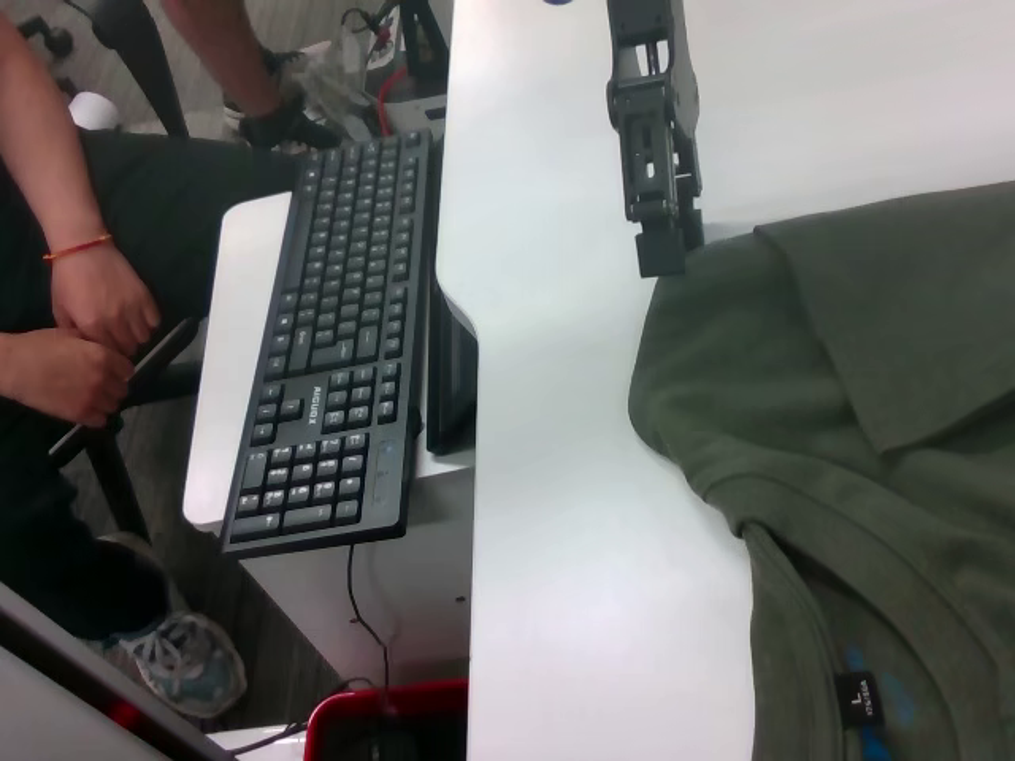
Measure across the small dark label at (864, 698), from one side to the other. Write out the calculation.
True size ~ 1.2 cm
Edge pixels: (840, 703), (879, 696)
Size in the image = sqrt((879 - 840)**2 + (703 - 696)**2) = 40 px
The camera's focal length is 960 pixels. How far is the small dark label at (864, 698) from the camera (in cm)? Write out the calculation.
Depth = focal length * true size / size in the image = 960 * 1.2 / 40 = 28.8 cm
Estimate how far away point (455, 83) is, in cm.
60.7
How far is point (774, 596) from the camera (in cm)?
32.4
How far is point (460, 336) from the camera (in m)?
0.69
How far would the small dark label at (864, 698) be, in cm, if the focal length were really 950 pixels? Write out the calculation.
Depth = focal length * true size / size in the image = 950 * 1.2 / 40 = 28.5 cm
